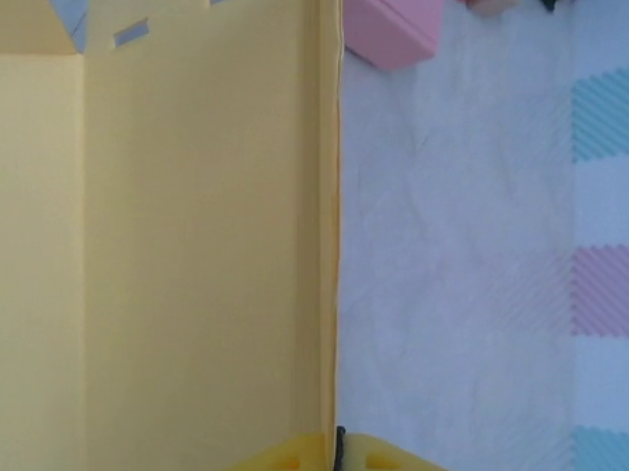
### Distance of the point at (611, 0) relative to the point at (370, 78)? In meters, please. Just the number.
0.360

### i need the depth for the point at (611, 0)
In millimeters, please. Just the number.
550

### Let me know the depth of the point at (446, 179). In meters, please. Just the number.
0.395

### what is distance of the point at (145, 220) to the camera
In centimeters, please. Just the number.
17.6

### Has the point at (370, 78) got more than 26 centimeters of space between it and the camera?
Yep

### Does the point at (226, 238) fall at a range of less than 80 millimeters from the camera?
Nope

